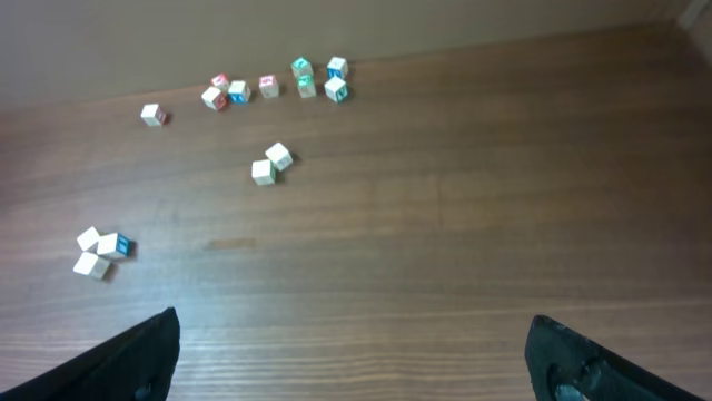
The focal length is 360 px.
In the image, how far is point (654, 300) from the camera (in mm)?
450

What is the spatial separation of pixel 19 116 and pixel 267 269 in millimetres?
737

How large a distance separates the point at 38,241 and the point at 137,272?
22.2cm

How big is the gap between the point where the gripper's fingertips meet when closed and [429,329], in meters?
0.412

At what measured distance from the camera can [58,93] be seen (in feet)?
2.562

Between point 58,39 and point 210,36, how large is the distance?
284mm

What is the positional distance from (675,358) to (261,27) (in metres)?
0.782

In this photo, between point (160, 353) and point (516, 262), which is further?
point (516, 262)

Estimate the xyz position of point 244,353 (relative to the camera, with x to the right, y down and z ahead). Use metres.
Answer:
(-0.147, 0.209, 0.489)

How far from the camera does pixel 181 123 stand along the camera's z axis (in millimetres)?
723

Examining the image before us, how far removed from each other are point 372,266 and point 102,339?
1.345 ft

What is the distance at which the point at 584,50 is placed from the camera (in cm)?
66.9

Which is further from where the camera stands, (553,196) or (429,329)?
(553,196)

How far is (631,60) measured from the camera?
0.642 m

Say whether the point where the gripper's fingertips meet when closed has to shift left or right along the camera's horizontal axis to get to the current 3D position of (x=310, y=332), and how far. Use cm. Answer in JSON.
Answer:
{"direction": "left", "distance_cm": 5.6}

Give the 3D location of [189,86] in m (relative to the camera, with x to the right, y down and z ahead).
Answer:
(-0.351, -0.244, 0.775)

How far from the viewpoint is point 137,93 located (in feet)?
2.585

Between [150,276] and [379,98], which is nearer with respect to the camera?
[150,276]

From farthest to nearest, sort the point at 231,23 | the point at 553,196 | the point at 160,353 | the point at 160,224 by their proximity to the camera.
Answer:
the point at 231,23
the point at 160,224
the point at 553,196
the point at 160,353

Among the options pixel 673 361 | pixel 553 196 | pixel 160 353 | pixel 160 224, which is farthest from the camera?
pixel 160 224

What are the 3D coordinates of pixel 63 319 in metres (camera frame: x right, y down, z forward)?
(-0.444, 0.184, 0.550)

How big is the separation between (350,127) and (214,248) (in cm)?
31.2

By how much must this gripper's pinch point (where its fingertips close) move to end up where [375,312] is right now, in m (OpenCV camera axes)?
(0.031, 0.118, 0.396)

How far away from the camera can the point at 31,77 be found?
74.4 centimetres

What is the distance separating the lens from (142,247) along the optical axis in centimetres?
59.3

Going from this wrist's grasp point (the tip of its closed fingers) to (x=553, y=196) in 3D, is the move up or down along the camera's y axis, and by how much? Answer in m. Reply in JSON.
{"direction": "up", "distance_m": 0.039}

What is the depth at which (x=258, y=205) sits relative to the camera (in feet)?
1.974
